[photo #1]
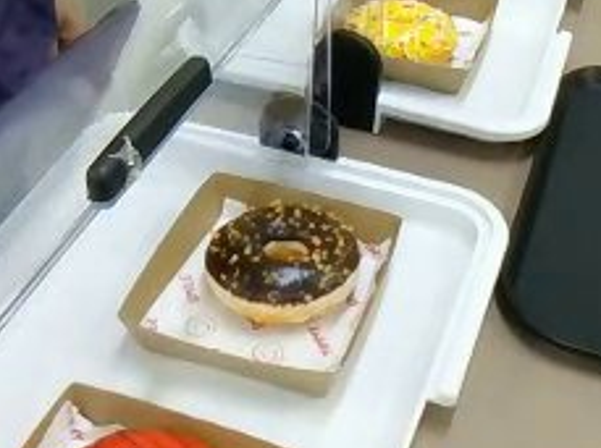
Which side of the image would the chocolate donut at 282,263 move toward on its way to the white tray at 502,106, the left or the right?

Right

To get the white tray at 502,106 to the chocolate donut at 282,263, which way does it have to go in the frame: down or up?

Down

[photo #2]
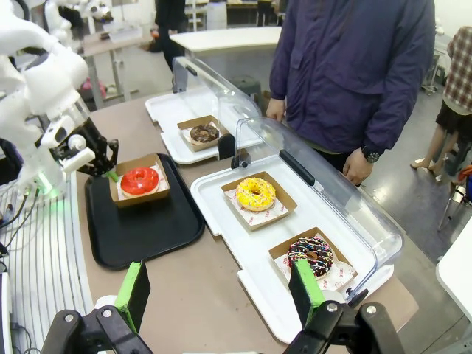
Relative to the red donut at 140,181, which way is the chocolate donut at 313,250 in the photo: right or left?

Right

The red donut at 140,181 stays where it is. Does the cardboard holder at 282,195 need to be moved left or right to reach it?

Left

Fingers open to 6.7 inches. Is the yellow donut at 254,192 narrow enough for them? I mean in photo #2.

Yes

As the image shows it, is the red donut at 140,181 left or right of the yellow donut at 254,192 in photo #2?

Left

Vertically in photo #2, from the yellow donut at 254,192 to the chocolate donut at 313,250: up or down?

Down

